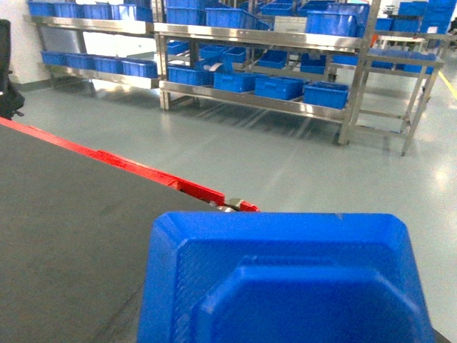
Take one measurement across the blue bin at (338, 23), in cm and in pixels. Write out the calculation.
True size ≈ 38.4 cm
Edges: (307, 21), (357, 25)
Apparent size = √((357 − 307)² + (25 − 21)²) = 50 px
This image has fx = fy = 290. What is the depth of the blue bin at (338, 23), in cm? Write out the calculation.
Distance from the camera = focal length × true size / apparent size = 290 × 38.4 / 50 = 222.7 cm
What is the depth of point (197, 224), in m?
0.08
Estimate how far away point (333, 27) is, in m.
2.20
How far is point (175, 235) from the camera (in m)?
0.07
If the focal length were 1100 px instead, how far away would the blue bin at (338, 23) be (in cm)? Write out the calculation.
Distance from the camera = focal length × true size / apparent size = 1100 × 38.4 / 50 = 844.8 cm
